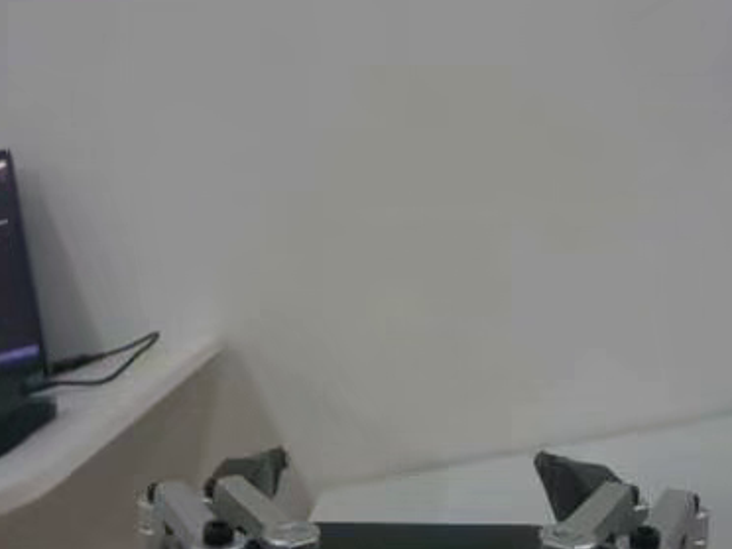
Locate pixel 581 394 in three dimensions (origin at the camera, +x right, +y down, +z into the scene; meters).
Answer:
(0.232, 0.129, 0.682)

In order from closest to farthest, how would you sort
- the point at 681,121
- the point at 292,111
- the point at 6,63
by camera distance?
the point at 681,121, the point at 292,111, the point at 6,63

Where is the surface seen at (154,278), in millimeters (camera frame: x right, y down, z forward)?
(-240, 5, 745)

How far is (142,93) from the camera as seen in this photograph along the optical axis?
714 millimetres

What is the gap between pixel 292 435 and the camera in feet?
2.452

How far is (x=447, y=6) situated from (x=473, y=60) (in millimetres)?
57

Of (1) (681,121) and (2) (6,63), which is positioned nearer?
(1) (681,121)

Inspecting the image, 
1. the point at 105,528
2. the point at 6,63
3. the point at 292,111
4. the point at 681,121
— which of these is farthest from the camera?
the point at 105,528

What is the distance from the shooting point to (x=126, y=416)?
540 millimetres

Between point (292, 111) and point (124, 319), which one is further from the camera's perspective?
point (124, 319)

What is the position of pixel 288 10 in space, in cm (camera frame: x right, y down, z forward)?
(-7.9, -26.8, 67.4)

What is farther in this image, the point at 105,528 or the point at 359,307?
the point at 105,528

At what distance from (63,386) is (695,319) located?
64.8 cm

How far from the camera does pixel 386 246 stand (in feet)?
2.279

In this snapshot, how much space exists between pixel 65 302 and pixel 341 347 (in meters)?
0.332

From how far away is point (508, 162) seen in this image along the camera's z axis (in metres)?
0.660

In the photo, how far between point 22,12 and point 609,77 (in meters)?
0.623

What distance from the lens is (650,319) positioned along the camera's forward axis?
0.659 m

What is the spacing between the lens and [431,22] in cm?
65.2

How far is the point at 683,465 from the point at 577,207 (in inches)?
10.57

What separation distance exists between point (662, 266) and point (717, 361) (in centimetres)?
11.6

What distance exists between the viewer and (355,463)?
0.739 metres

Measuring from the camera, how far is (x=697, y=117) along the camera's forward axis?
24.52 inches
